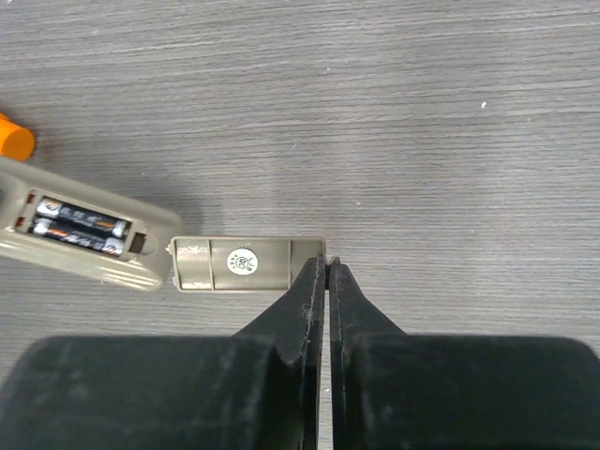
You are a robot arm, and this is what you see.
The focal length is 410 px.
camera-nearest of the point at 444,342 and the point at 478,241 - The point at 444,342.
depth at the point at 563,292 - 22.5 cm.
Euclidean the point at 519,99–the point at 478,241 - 8.4 cm.
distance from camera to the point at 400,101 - 23.4 cm.
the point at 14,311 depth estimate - 32.3 cm.
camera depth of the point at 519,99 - 21.7 cm.
